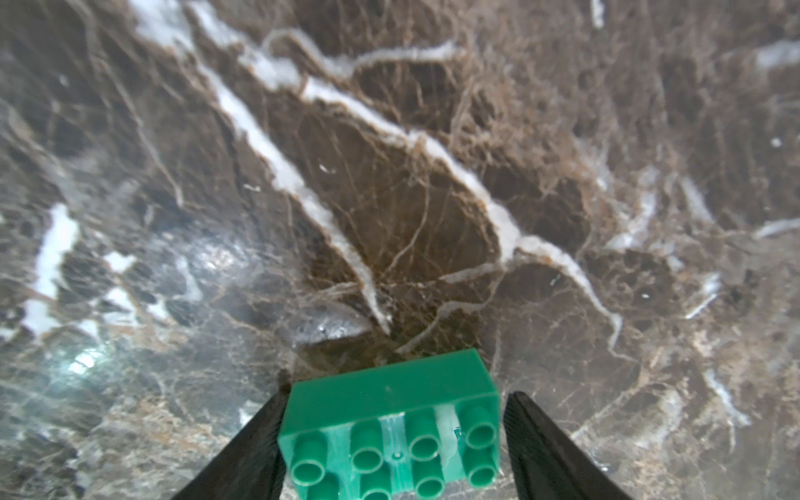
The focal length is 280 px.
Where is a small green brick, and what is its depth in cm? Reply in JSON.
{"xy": [384, 431], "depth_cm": 7.8}
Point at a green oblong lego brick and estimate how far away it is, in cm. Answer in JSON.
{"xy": [309, 459], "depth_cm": 7.2}
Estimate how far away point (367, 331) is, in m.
0.091
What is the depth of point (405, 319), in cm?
9.1
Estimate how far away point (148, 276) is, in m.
0.078
